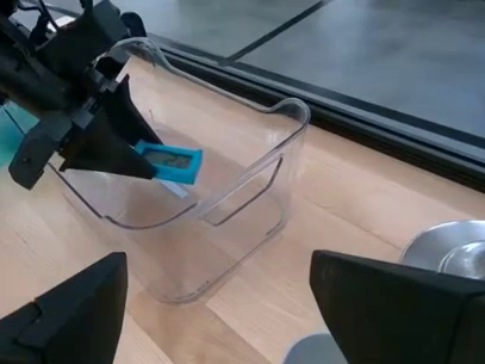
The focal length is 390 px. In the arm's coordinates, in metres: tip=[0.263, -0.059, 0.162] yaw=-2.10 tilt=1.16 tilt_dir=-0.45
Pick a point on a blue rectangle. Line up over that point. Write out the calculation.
Blue rectangle: at (168, 164)
Spot straight below the gripper: below the picture
Offset right in the picture ≈ -0.051 m
Offset up in the picture ≈ 0.204 m
Picture right, in the arm's axes = (cos(yaw), sin(yaw)) = (cos(-2.10), sin(-2.10)) = (-0.505, -0.863)
Picture up, in the arm's axes = (-sin(yaw), cos(yaw)) = (0.863, -0.505)
Move = offset right × picture right + offset up × picture up = -0.051 × (-0.505, -0.863) + 0.204 × (0.863, -0.505) = (0.202, -0.059) m
Goal = tip + move = (0.263, -0.059) + (0.202, -0.059) = (0.465, -0.118) m
Distance to move = √(0.202² + (-0.059)²) = 0.210 m
Lined up already (within 0.02 m)? 0.210 ≥ 0.02, so no
